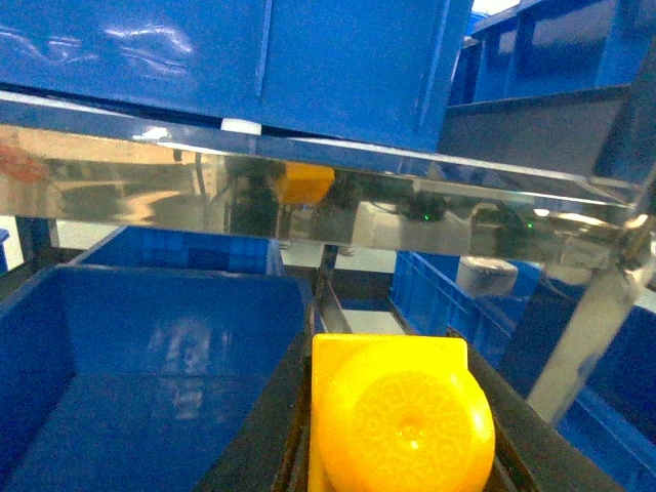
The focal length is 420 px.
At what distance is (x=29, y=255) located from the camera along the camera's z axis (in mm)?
931

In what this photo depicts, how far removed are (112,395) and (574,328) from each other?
57.7 cm

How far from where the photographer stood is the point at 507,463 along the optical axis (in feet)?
0.223

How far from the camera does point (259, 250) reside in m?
1.026

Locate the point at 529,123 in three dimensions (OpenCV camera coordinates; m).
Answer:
(0.169, -0.115, 0.361)

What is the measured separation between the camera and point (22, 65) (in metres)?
0.220

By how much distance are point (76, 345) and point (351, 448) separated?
64.7 cm

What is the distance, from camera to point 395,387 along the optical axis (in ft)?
0.218

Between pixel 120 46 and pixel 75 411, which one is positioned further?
pixel 75 411

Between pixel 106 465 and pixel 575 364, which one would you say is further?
pixel 106 465

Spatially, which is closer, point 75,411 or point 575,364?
point 575,364

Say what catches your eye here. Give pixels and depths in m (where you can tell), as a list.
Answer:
- steel shelf rail (309,196)
- yellow block (400,415): 0.065 m
- open blue bin (155,359)

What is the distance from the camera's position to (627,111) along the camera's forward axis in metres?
0.234

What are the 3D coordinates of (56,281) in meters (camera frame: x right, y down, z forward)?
(-0.371, 0.036, 0.547)

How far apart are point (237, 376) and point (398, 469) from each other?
0.621 metres

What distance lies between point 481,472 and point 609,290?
8.83 inches

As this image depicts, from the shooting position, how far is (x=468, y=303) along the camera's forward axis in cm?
71.9

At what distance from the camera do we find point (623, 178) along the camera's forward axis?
234 millimetres
